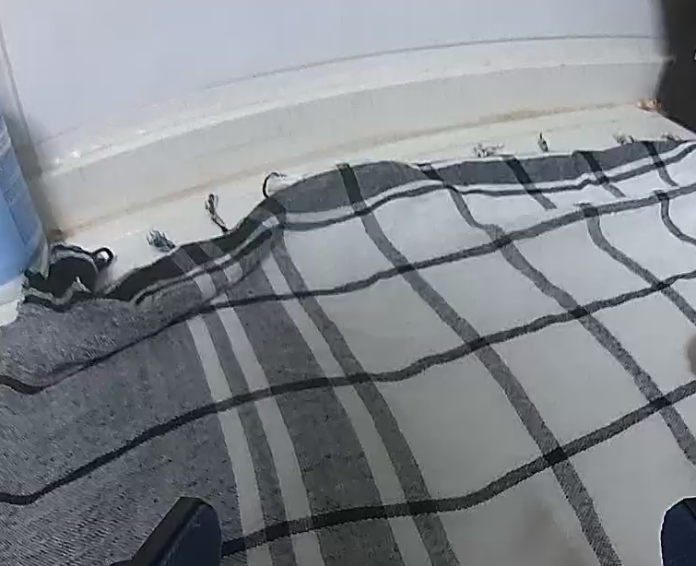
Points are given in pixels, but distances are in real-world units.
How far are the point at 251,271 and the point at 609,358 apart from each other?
7.06 inches

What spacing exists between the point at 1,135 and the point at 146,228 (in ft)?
0.365

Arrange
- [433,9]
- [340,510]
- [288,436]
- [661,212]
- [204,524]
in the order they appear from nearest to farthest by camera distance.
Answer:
1. [204,524]
2. [340,510]
3. [288,436]
4. [661,212]
5. [433,9]

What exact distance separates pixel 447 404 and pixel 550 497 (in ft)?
0.181

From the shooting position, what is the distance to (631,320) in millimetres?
239

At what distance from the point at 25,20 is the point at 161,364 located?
22.9 centimetres

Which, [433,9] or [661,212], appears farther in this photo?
[433,9]

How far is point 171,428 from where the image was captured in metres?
0.216

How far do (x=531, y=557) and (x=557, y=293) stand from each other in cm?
13.6

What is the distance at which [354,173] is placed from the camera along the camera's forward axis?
0.334 meters

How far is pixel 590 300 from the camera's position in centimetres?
25.2

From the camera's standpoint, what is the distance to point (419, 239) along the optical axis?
0.298m

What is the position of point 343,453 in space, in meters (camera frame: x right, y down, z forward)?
(-0.003, 0.062, 0.200)

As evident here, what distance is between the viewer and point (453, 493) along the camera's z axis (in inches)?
7.15

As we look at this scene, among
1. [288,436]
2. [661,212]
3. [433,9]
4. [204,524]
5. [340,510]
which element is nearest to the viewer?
[204,524]

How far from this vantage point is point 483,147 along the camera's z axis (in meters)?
0.380

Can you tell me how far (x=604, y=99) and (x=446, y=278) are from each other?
0.953 feet

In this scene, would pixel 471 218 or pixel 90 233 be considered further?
pixel 90 233

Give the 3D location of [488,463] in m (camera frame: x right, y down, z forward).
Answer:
(0.049, 0.064, 0.190)

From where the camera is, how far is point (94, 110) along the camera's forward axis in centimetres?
32.8

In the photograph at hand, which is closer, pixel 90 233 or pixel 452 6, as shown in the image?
pixel 90 233

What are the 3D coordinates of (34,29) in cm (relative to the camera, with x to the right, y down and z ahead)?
(-19.5, -15.6, 28.3)

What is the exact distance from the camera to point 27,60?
0.291 metres
